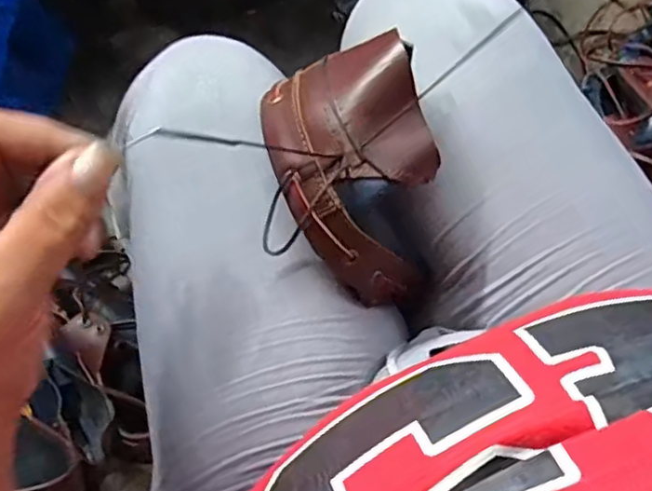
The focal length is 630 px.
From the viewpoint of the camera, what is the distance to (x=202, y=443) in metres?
0.321

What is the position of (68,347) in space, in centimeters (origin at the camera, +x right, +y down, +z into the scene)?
(-26.6, 10.4, 64.8)

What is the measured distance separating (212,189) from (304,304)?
0.077 metres

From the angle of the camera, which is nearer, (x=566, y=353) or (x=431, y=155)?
(x=566, y=353)

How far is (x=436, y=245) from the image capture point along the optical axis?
1.176 feet

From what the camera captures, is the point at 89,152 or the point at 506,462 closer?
the point at 506,462

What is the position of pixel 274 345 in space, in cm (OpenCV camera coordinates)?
(-2.6, 5.0, 31.7)

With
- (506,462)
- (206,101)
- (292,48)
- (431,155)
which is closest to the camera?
(506,462)

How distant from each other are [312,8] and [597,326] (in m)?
0.729

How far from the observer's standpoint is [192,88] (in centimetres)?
34.7

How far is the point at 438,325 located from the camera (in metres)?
0.376

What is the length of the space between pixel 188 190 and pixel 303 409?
0.420ft

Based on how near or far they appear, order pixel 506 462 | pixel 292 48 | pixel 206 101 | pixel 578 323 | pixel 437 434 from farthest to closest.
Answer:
pixel 292 48 > pixel 206 101 > pixel 578 323 > pixel 437 434 > pixel 506 462

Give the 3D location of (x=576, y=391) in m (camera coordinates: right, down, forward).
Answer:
(0.082, 0.048, 0.207)

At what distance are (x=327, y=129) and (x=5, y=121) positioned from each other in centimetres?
14.0

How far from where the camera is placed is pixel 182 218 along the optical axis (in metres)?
0.331

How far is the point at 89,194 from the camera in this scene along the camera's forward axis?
214 mm

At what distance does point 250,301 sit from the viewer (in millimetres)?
321

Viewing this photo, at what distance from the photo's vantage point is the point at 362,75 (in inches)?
11.79

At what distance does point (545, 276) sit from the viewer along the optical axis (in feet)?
1.077

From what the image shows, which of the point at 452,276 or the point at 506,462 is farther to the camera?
the point at 452,276

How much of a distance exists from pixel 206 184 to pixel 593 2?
71.3cm

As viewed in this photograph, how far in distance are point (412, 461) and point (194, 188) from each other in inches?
7.32
